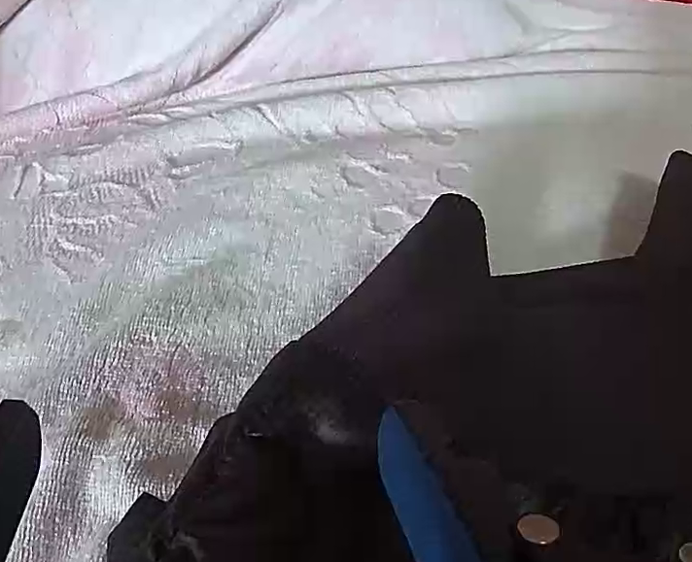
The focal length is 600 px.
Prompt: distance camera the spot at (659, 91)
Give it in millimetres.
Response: 327 millimetres

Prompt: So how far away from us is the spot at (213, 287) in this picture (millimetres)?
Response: 257 millimetres

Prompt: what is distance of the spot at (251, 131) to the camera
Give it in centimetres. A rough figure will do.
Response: 35 centimetres

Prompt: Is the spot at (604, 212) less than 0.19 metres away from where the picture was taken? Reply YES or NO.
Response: NO

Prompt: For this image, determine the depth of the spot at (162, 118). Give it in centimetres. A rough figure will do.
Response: 38 centimetres

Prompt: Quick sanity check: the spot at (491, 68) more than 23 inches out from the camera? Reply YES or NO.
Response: NO

